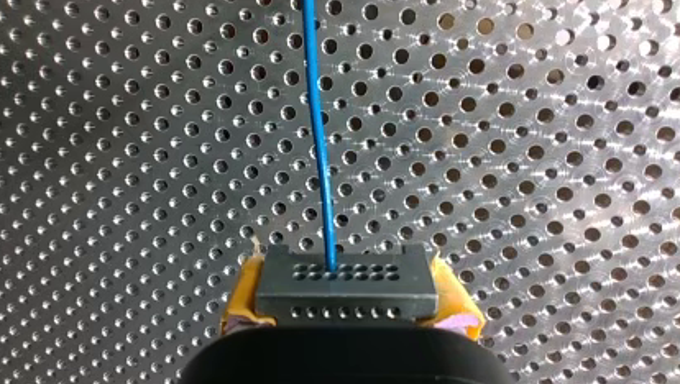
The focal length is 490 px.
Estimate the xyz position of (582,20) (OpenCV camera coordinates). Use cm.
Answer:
(12.1, -8.5, 25.0)

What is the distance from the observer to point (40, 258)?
0.36m

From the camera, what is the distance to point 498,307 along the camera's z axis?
0.978 ft

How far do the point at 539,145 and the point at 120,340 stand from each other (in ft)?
1.03

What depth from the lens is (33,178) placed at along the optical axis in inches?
13.37

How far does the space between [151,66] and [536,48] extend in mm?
219

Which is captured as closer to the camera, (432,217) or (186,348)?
(432,217)

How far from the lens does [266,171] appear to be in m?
0.30

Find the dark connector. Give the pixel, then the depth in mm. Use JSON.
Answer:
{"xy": [345, 288], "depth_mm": 113}

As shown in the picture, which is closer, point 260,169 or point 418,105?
point 418,105

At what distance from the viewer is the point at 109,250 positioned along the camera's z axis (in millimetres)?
343

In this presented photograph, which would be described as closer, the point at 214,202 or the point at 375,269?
the point at 375,269

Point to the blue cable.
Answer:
(317,133)

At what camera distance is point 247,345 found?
80 millimetres

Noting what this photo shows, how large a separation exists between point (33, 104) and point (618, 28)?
346 millimetres

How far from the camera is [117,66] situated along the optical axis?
308 mm

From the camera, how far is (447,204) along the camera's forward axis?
11.46 inches

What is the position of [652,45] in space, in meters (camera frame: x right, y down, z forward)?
(0.155, -0.073, 0.248)

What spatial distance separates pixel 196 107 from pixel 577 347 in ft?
0.89
